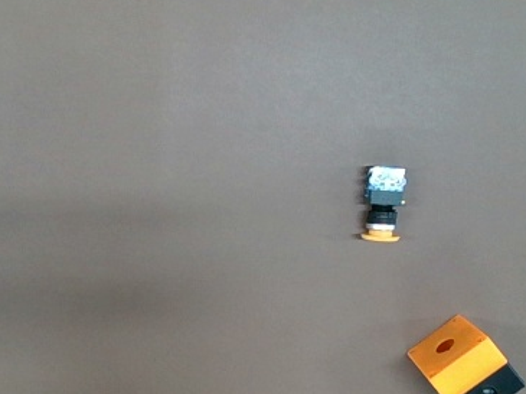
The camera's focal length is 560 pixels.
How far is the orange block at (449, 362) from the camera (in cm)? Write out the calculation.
Actual size ≈ 7.0 cm
Opposite edges: (428, 378), (486, 336)
Size in the image = √((486 − 428)² + (378 − 336)²) = 72 px
Depth = focal length × actual size / size in the image = 560 × 7.0 / 72 = 54.4 cm
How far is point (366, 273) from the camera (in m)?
0.61
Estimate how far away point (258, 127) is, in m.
0.59
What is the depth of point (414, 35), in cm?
56.2
